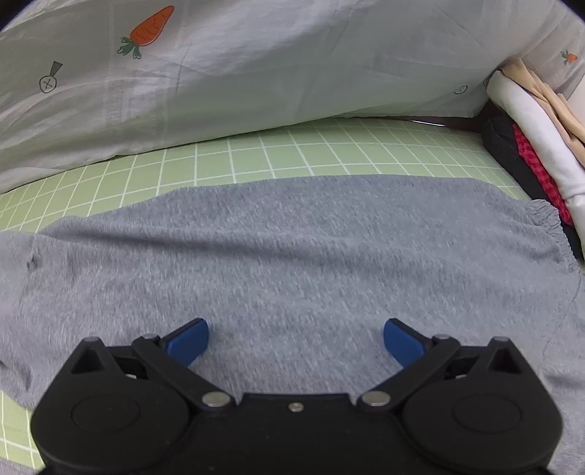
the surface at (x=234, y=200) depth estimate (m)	0.22
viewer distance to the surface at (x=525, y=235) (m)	0.23
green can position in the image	Not in the image.
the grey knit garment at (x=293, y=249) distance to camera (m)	0.19
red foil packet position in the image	Not in the image.
